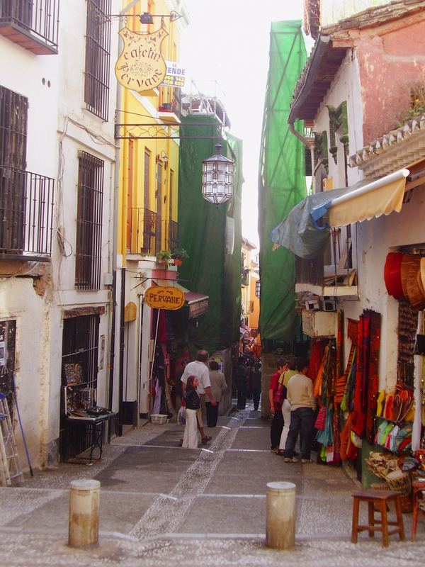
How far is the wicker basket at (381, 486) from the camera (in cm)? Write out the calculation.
Opposite edges: (370, 486), (389, 486)
Physical size ≈ 21.1 cm
Apparent size = 389 − 370 = 19 px
Focal length ≈ 730 px
Depth = focal length × physical size ÷ apparent size = 730 × 21.1 ÷ 19 = 810.7 cm
